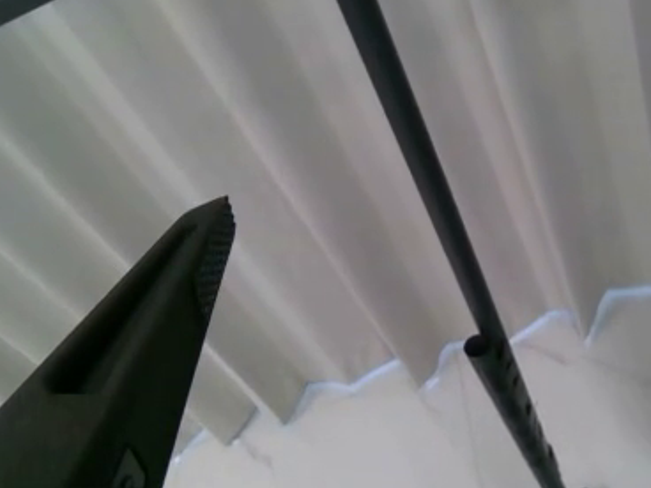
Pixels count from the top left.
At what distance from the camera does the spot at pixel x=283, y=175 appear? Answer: Close to 105.3 centimeters.
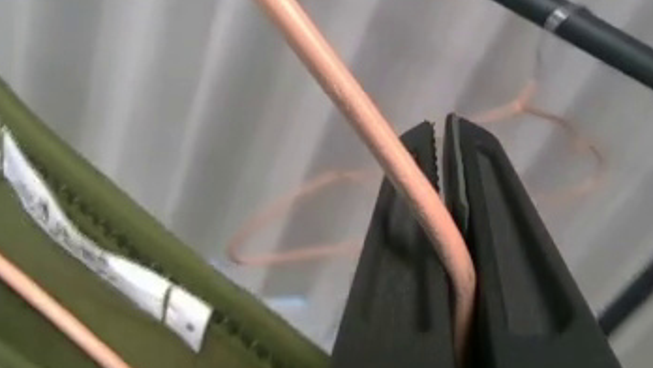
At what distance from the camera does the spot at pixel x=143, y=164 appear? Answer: Close to 143.9 centimeters.
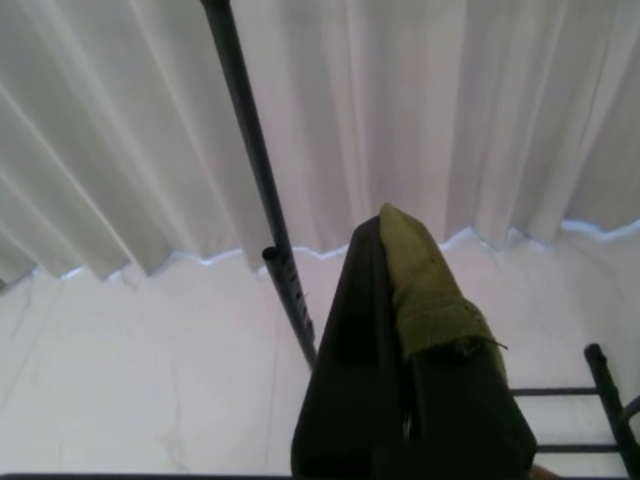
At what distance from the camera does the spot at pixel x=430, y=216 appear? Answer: Close to 136.4 centimeters.
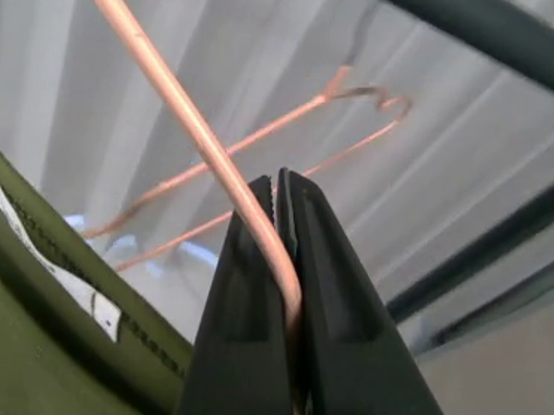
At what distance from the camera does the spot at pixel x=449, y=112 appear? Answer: Close to 107.0 centimeters.
